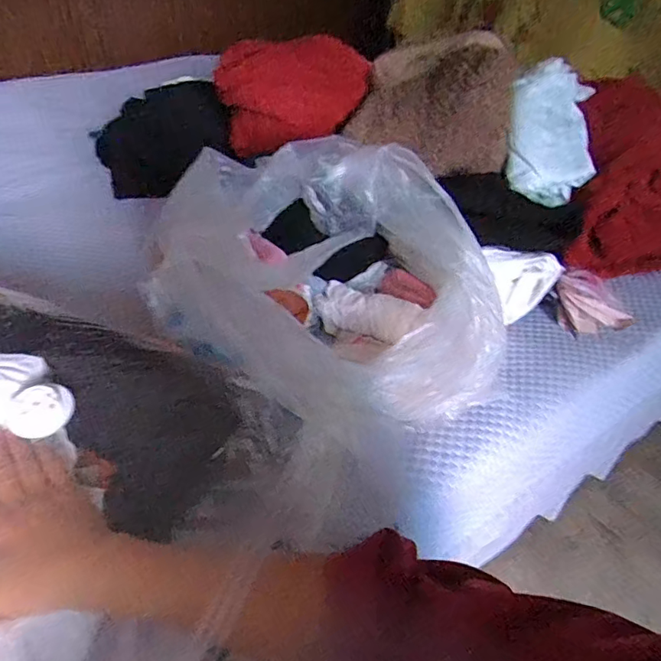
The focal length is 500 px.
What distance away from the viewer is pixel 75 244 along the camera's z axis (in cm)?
93.2

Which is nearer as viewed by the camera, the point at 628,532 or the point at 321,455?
the point at 321,455

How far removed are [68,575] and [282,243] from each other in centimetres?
60.7

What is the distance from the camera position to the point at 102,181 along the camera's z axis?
111.4 centimetres

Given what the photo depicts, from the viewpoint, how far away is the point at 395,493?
598mm

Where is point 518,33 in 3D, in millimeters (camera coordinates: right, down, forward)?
(619, -980, 1650)

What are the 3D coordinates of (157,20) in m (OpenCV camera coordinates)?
(-0.616, -1.108, 1.787)

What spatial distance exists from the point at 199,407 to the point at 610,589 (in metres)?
0.988

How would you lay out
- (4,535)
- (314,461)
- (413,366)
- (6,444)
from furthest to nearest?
(413,366)
(314,461)
(6,444)
(4,535)

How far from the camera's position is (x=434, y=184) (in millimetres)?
700

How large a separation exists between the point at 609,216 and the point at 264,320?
0.713 m

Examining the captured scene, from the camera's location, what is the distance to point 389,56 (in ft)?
3.237

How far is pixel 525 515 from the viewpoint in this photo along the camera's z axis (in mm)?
1017

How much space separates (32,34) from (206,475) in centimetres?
211.2

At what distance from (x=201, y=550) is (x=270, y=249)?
0.491 m

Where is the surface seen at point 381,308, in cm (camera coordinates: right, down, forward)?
(7.7, -3.3, 76.0)

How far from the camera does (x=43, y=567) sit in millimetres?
386

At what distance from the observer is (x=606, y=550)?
3.377 ft

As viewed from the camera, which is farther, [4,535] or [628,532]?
[628,532]

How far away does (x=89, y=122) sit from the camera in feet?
4.453

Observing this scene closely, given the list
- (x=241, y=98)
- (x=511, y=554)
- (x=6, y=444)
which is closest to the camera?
(x=6, y=444)

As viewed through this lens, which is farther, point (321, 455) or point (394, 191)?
point (394, 191)

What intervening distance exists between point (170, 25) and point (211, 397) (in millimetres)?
1791
